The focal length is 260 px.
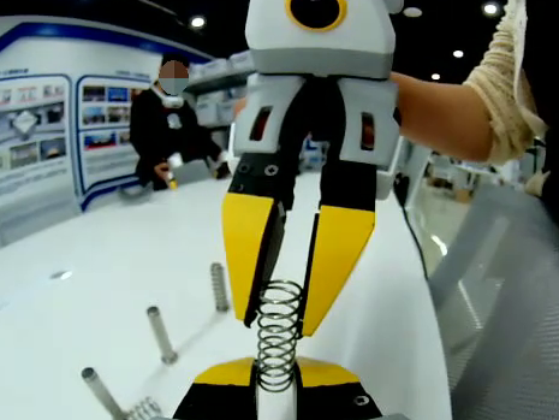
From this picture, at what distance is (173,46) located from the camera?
243.5 cm

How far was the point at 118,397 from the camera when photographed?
135 mm

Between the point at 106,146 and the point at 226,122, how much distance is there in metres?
1.276

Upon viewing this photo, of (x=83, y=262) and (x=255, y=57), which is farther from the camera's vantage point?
(x=83, y=262)

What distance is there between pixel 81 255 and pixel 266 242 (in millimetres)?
552

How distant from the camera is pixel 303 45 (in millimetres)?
108

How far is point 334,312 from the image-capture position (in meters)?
0.264

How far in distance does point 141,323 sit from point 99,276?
0.183 m

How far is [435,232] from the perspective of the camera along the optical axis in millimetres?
2620

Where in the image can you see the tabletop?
(25, 342)

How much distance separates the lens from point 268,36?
4.23 inches

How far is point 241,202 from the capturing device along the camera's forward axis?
0.096m

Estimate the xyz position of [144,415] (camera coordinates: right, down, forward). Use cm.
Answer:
(-10.1, 15.0, 12.3)

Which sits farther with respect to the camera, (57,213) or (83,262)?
(57,213)

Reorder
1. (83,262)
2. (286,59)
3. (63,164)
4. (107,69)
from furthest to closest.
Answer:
(107,69) > (63,164) > (83,262) > (286,59)

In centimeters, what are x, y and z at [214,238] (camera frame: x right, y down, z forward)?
(-13.3, 5.8, 50.8)

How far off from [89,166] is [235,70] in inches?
66.44

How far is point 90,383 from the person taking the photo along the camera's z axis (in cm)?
9.7
